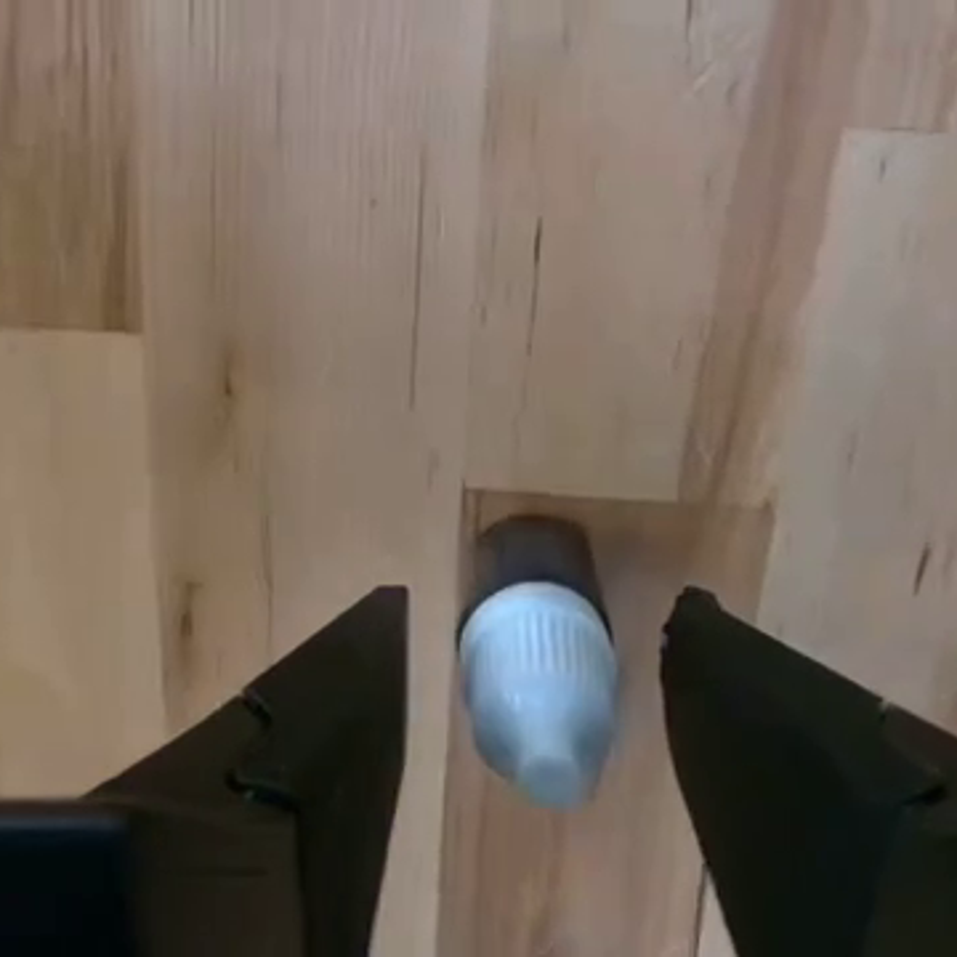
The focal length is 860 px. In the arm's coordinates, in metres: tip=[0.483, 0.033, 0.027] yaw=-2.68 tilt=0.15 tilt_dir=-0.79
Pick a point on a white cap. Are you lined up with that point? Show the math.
White cap: at (538, 665)
Going straight down, the gripper lands at: (551, 636)
Error right in the picture ≈ -0.002 m
Error up in the picture ≈ 0.005 m (measured in the arm's xy plane; from this camera angle, the point appears below the landing spot)
Picture right, in the arm's axes = (cos(yaw), sin(yaw)) = (cos(-2.68), sin(-2.68)) = (-0.895, -0.445)
Picture up, in the arm's axes = (-sin(yaw), cos(yaw)) = (0.445, -0.895)
Move = error right * picture right + error up * picture up = -0.002 * (-0.895, -0.445) + 0.005 * (0.445, -0.895) = (0.004, -0.004) m
Goal = tip + move = (0.483, 0.033) + (0.004, -0.004) = (0.487, 0.029) m
Distance to move = sqrt(0.004^2 + (-0.004)^2) = 0.006 m
Lined up (within 0.02 m)? 0.006 < 0.02, so yes
